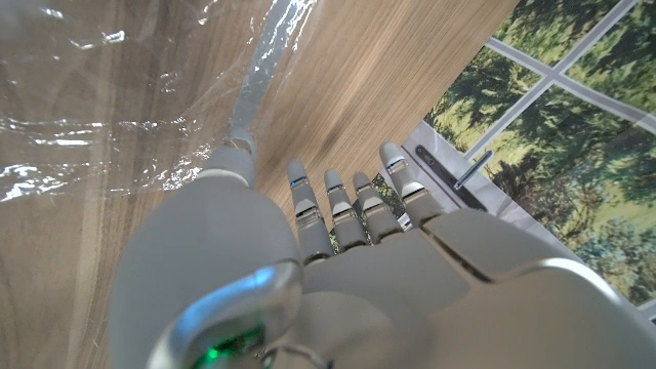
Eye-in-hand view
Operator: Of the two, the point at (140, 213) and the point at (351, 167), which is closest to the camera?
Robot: point at (140, 213)
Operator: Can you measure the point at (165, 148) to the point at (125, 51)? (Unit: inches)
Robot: 2.3
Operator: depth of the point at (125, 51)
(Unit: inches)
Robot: 4.5
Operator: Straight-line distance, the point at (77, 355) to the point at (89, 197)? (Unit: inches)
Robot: 9.8
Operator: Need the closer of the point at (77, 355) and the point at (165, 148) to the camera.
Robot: point at (165, 148)
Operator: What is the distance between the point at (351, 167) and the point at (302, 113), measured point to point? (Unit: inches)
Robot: 5.4
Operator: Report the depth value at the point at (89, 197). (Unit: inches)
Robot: 6.0
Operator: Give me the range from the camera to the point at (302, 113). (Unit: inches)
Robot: 8.1
